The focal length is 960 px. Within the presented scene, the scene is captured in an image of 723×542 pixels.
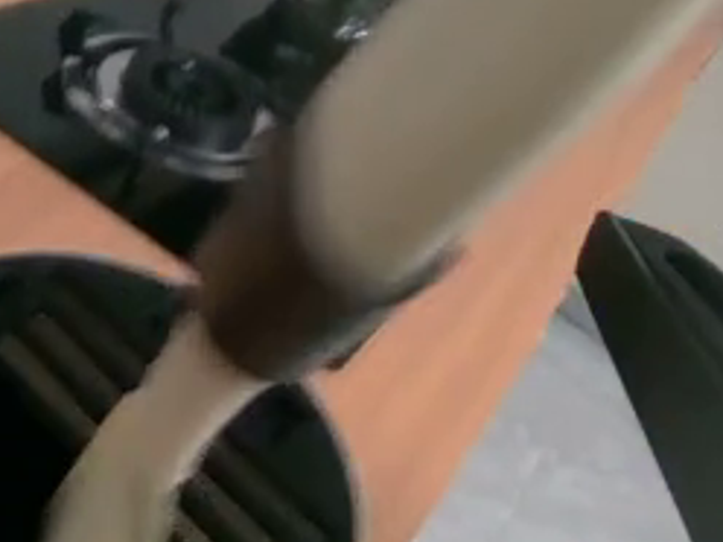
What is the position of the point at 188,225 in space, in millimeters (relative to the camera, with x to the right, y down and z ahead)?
(-123, -33, 660)

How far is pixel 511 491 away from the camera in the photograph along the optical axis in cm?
178.4

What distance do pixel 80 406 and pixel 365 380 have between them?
39.3cm

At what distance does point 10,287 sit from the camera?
0.841ft

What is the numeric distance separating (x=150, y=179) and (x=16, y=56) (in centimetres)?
16.6

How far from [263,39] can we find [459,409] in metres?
0.446

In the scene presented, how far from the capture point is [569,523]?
1795 millimetres

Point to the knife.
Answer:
[552,21]

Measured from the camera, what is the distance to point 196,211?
2.218ft

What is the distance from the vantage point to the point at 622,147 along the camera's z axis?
109.7cm

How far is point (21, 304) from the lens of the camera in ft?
0.841

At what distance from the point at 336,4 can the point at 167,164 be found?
0.313 m

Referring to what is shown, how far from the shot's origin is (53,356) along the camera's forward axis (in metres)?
0.249

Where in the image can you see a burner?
[109,65]

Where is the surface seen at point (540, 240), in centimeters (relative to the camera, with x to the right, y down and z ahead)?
(14.9, -2.6, 86.4)

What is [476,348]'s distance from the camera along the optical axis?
0.706 meters
